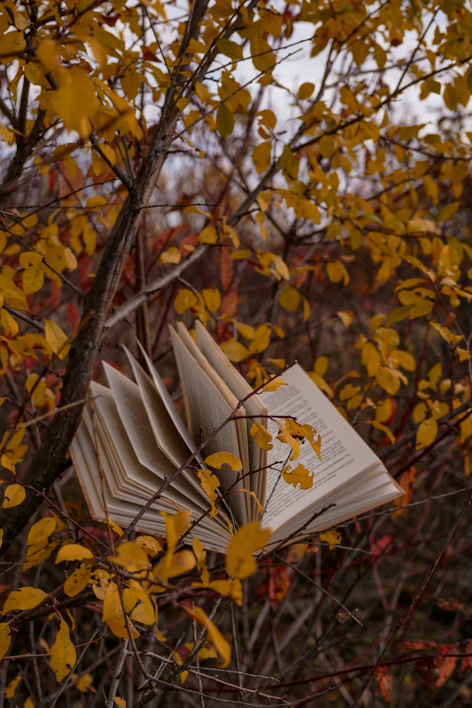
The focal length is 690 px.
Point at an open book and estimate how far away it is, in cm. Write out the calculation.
Position in the image: (164, 445)
Edge pixels: (79, 428), (400, 488)
Size in the image = sqrt((400 - 79)^2 + (488 - 428)^2) = 327 px
Real size: about 25.4 cm
Depth = focal length * real size / size in the image = 690 * 25.4 / 327 = 53.6 cm
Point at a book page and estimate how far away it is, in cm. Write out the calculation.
Position in the image: (210, 419)
Edge pixels: (172, 327), (247, 522)
Size in the image = sqrt((247 - 172)^2 + (522 - 327)^2) = 209 px
Real size: about 16.2 cm
Depth = focal length * real size / size in the image = 690 * 16.2 / 209 = 53.5 cm
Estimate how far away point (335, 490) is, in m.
0.54
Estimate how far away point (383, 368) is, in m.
0.64
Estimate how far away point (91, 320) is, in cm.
56.6
